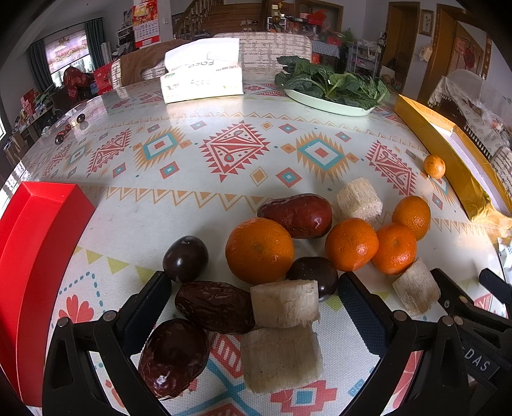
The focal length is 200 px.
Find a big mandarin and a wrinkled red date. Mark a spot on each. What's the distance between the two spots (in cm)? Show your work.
Big mandarin: at (260, 252), depth ≈ 9.3 cm
Wrinkled red date: at (217, 307), depth ≈ 8.3 cm
Difference across the image ≈ 3.2 cm
Depth difference = 9.3 - 8.3 = 1.0 cm
Total distance = sqrt(difference across the image^2 + depth difference^2) = sqrt(3.2^2 + 1.0^2) = 3.4 cm
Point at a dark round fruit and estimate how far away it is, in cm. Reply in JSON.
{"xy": [185, 259], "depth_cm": 9.8}
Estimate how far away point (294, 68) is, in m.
0.29
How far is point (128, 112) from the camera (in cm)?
28.9
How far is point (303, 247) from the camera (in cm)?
12.7
